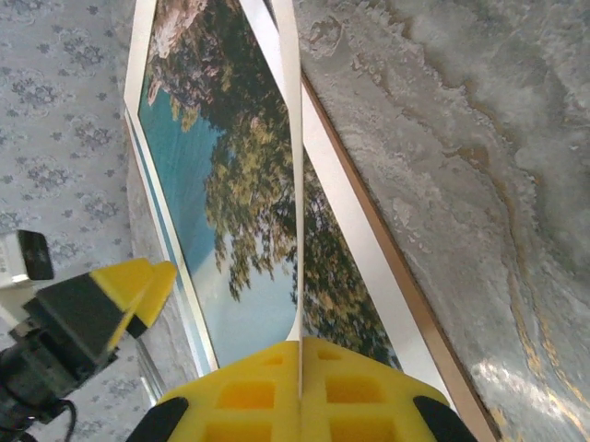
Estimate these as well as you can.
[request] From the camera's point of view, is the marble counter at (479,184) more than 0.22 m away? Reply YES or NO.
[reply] NO
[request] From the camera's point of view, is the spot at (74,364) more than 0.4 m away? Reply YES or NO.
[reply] NO
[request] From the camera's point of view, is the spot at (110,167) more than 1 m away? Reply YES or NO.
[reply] NO
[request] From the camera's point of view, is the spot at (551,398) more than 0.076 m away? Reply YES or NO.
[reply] YES
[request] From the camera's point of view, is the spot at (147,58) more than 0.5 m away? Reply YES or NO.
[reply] NO
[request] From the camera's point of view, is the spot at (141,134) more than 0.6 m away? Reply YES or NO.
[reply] NO
